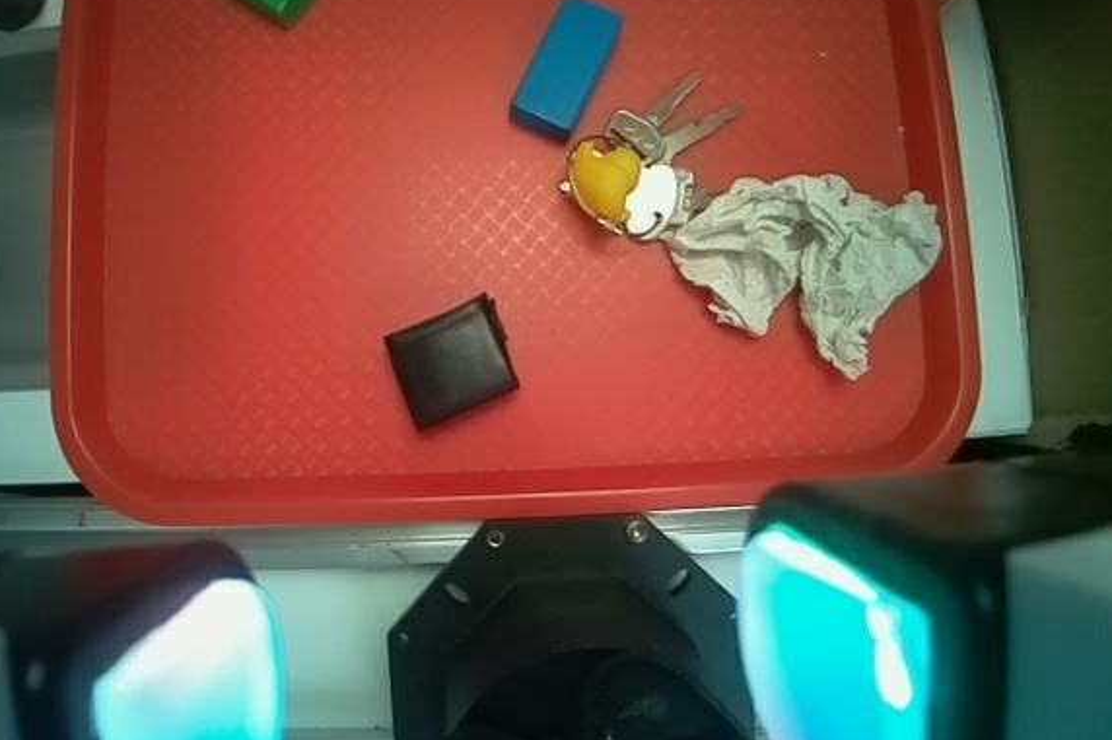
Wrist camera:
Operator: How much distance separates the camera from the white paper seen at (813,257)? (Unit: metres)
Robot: 0.269 m.
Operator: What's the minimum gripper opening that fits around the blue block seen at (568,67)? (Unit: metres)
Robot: 0.030 m.
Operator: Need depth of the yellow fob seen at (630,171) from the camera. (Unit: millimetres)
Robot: 269 mm.
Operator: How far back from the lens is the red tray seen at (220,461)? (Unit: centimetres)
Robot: 28.1 cm.
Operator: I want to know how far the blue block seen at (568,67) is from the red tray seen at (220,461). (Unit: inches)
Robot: 9.2 in.
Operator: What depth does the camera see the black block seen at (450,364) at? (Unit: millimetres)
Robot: 266 mm.
